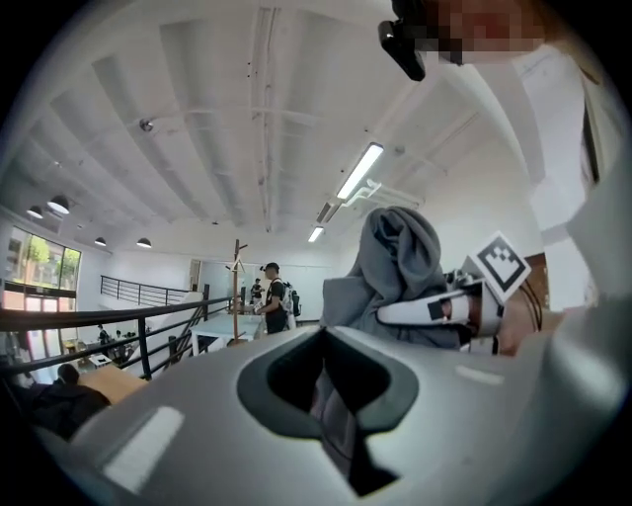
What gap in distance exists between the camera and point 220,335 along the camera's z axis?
1411 millimetres

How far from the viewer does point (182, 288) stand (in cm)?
440.3

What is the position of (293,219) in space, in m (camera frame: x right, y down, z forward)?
(-0.810, -1.037, 4.642)

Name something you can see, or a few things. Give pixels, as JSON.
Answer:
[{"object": "slit", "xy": [331, 395]}]

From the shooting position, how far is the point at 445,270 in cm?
205.6

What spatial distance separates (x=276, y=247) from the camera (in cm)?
543.0

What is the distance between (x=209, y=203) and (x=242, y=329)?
3.948 m

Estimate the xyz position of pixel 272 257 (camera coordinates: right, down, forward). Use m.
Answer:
(-1.734, 0.189, 5.326)

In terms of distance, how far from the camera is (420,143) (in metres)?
1.677

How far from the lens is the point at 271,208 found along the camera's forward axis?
3.816 metres

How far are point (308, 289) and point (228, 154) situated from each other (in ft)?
15.033

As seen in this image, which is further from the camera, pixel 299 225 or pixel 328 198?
pixel 299 225

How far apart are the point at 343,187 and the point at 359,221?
2250 millimetres

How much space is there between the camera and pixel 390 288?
0.158 metres

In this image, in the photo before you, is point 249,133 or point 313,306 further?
point 313,306

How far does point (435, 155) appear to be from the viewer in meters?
1.773

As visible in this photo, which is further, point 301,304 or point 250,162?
point 301,304

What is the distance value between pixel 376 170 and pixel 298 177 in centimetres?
150.3
